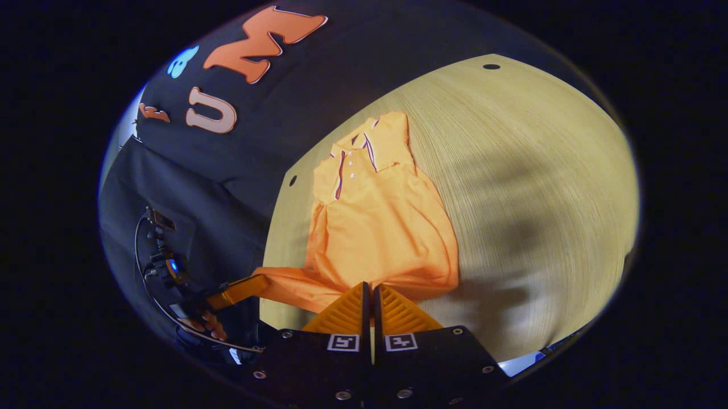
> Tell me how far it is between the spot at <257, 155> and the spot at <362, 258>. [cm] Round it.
Estimated: 78 centimetres.
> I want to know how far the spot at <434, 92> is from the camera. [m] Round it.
Looks like 0.34 metres.
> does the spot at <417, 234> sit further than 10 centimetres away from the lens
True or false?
True.
